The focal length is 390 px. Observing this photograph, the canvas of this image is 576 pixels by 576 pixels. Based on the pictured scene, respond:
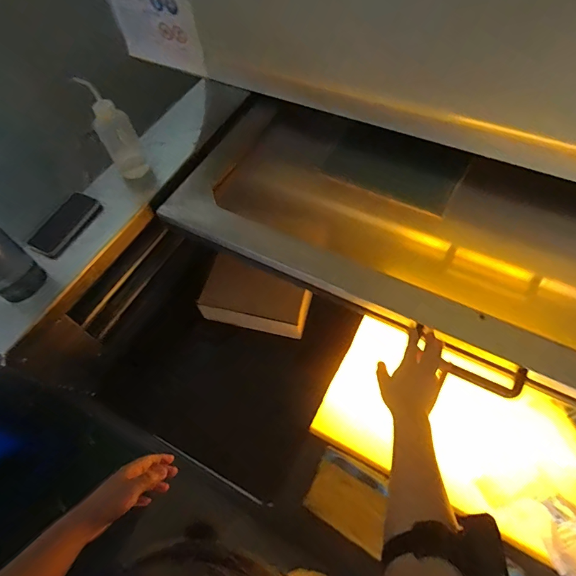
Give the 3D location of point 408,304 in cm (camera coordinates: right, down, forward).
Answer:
(26.6, 3.6, 87.4)

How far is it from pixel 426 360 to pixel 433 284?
278mm

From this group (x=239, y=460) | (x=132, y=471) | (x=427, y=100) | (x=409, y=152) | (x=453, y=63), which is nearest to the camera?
(x=132, y=471)

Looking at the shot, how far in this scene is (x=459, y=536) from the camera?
397mm

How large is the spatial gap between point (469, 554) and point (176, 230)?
86.1 centimetres

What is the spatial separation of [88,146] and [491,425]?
144.2cm

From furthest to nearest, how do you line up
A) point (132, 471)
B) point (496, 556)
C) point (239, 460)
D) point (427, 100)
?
point (239, 460), point (427, 100), point (132, 471), point (496, 556)

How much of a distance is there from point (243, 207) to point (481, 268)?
54.3cm

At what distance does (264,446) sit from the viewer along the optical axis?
88.9cm

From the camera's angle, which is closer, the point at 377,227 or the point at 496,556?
the point at 496,556

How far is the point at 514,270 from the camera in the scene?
33.04 inches

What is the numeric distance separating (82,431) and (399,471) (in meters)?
1.197

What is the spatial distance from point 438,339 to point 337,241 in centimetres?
34.4

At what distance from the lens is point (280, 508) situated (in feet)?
2.671

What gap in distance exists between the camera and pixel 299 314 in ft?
3.042

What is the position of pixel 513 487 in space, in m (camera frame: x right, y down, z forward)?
(0.422, 0.374, 0.739)

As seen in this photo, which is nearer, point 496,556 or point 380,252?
point 496,556

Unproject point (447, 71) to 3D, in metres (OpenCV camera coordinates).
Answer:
(0.299, -0.406, 0.740)

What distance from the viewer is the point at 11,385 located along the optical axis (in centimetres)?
118.0

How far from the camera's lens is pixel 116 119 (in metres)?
0.806

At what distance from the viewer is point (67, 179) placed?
138.9cm

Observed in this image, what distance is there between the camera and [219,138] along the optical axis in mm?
971

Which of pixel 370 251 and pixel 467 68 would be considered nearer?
pixel 467 68
